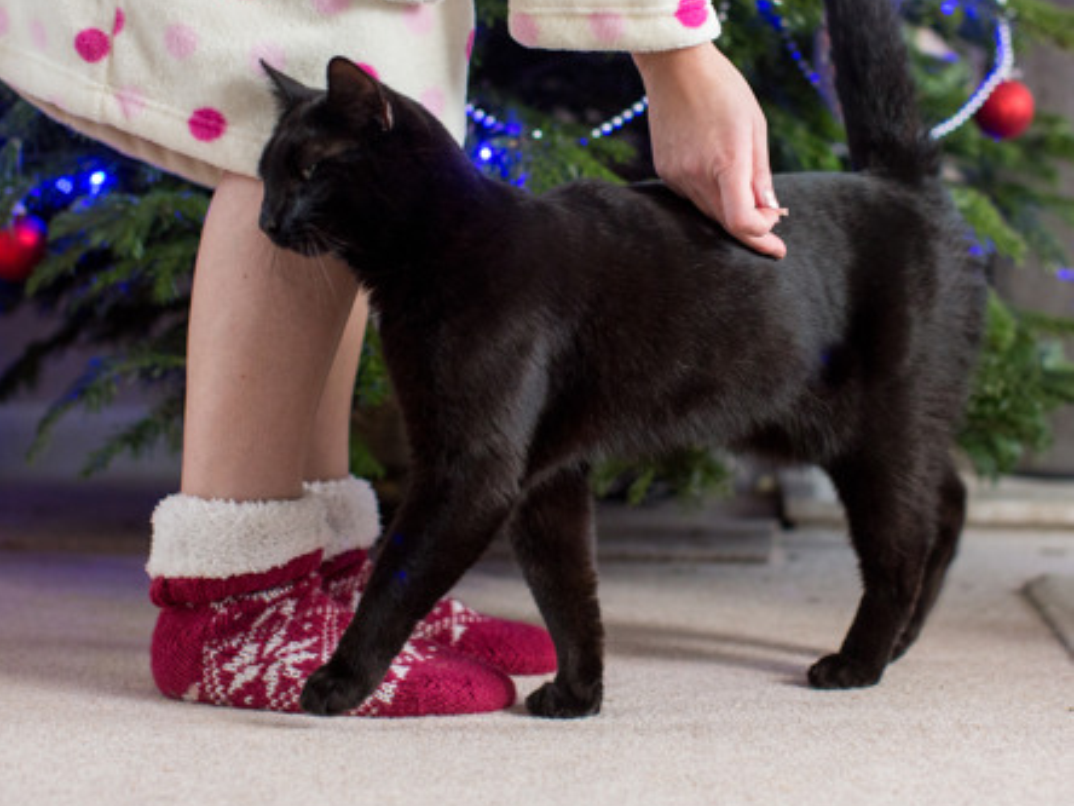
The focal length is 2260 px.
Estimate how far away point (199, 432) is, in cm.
149.3
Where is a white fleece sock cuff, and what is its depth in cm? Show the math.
Location: (231, 536)
Endpoints: (151, 543), (325, 526)
Span in pixels = sqrt((325 - 151)^2 + (543 - 526)^2) = 175 px
Real span: about 11.5 cm
Distance from the camera = focal length * real span / span in pixels = 2260 * 11.5 / 175 = 148.5 cm
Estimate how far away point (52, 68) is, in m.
1.483
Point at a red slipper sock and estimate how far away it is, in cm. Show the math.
Location: (274, 615)
Endpoints: (153, 557), (501, 707)
Span in pixels = sqrt((501 - 153)^2 + (707 - 557)^2) = 379 px
Real span: about 24.9 cm
Distance from the camera = focal length * real span / span in pixels = 2260 * 24.9 / 379 = 148.5 cm
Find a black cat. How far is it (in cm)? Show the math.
Location: (647, 332)
Endpoints: (400, 383), (980, 267)
Span in pixels = sqrt((980 - 400)^2 + (383 - 267)^2) = 591 px
Real span: about 38.1 cm
Distance from the camera = focal length * real span / span in pixels = 2260 * 38.1 / 591 = 145.7 cm
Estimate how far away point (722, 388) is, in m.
1.469
